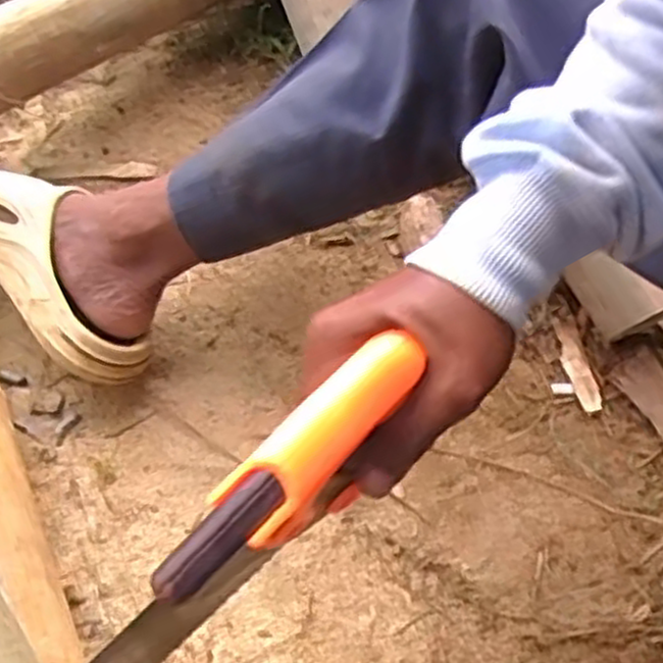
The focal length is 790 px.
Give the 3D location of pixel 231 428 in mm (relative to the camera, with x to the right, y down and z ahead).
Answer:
(-82, 78, 635)

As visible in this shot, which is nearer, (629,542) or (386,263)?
(629,542)

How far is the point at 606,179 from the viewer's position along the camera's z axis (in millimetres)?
338

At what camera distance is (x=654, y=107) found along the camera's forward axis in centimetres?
34.2

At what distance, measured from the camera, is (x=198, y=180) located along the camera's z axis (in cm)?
57.8

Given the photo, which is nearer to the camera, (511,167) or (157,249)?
(511,167)

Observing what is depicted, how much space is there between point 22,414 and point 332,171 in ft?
1.036

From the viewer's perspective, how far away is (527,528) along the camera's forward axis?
606 mm

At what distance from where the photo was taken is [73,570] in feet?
1.855

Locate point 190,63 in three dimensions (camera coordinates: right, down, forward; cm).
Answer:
(-16.2, -30.6, 87.3)

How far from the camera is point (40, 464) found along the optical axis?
0.609 meters

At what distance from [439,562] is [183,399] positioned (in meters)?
0.235

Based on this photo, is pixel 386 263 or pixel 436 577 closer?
pixel 436 577

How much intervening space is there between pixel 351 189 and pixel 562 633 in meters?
0.341

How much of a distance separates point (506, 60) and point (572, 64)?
96 mm

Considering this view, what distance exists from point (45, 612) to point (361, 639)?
0.702 ft

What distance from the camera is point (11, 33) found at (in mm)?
680

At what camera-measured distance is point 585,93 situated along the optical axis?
13.78 inches

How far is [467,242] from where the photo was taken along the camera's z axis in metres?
0.371

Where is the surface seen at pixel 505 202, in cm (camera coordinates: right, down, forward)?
(7.7, -5.9, 35.9)

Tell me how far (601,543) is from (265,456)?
0.372 m

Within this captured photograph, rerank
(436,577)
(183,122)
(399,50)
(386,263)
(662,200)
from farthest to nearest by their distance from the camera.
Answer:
(183,122), (386,263), (436,577), (399,50), (662,200)

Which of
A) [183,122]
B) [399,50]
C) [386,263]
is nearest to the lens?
[399,50]
